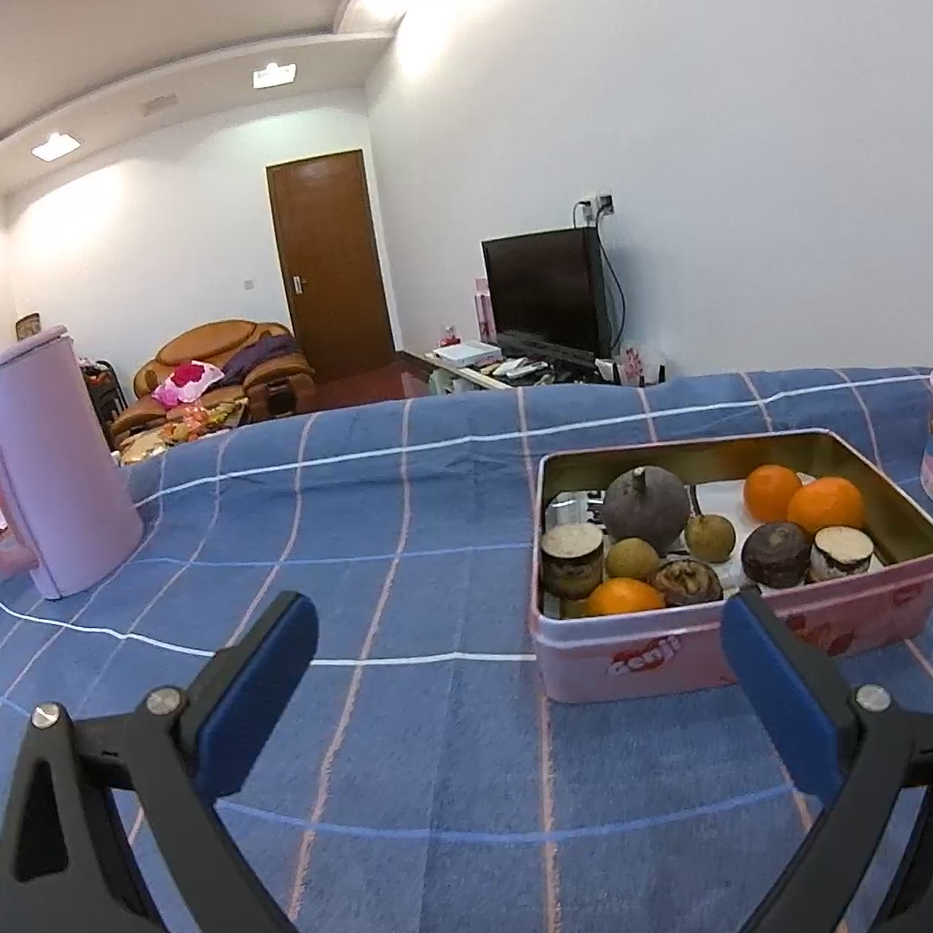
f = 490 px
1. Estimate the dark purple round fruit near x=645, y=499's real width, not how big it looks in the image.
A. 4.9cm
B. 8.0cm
A
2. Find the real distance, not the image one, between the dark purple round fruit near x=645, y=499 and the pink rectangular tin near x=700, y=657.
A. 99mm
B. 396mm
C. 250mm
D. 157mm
A
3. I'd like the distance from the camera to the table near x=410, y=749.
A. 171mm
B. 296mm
A
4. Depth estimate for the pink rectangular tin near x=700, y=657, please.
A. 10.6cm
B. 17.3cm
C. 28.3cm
B
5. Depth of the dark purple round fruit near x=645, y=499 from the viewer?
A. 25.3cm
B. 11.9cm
A
